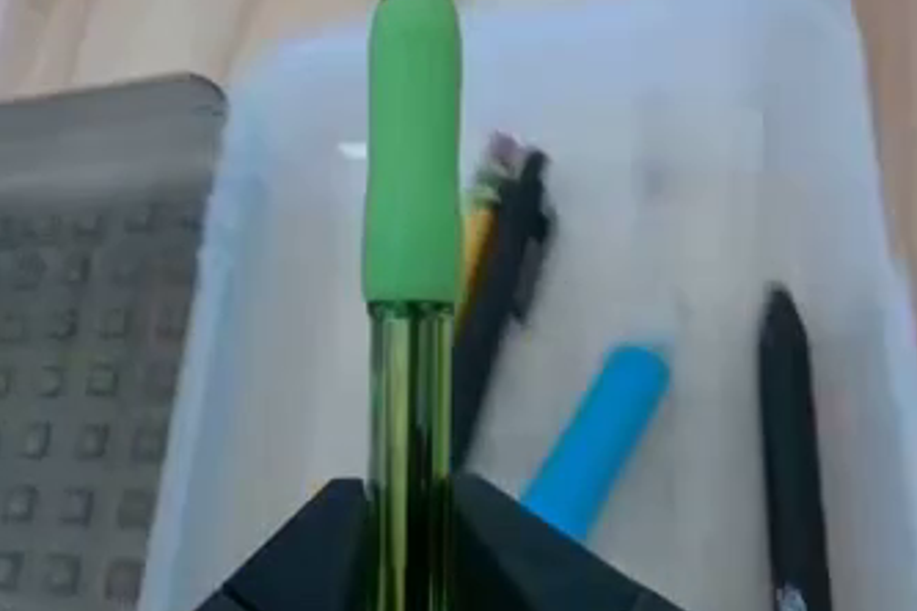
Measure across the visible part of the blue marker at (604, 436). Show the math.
Real span ≈ 1.3 cm
Edge pixels: (572, 419), (632, 452)
Span in the image = √((632 − 572)² + (452 − 419)²) = 68 px
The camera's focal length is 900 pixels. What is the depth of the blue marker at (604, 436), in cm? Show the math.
Distance = focal length × real span ÷ span in the image = 900 × 1.3 ÷ 68 = 17.2 cm
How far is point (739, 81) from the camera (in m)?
0.20
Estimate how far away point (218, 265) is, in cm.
19.6
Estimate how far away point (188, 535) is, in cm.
17.9
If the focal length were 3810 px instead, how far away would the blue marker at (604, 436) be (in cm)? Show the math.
Distance = focal length × real span ÷ span in the image = 3810 × 1.3 ÷ 68 = 72.8 cm
